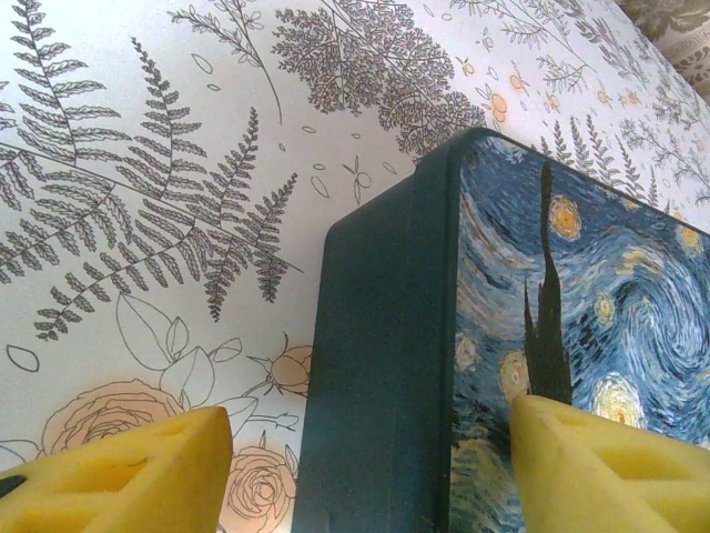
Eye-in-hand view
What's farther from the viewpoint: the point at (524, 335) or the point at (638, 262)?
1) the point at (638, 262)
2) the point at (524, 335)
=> 1) the point at (638, 262)
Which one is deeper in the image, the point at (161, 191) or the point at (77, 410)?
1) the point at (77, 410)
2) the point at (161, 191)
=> 2) the point at (161, 191)
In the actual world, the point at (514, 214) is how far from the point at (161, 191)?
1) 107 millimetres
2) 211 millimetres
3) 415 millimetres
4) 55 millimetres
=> 1) 107 millimetres
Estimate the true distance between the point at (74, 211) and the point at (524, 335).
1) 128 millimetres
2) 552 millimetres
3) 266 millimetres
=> 1) 128 millimetres
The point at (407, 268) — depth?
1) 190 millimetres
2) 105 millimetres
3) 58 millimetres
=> 2) 105 millimetres
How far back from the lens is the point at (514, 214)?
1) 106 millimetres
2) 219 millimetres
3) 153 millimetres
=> 1) 106 millimetres
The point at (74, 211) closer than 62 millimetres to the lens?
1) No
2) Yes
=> 1) No
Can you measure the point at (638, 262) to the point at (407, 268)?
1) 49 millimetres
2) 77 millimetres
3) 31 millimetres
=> 2) 77 millimetres
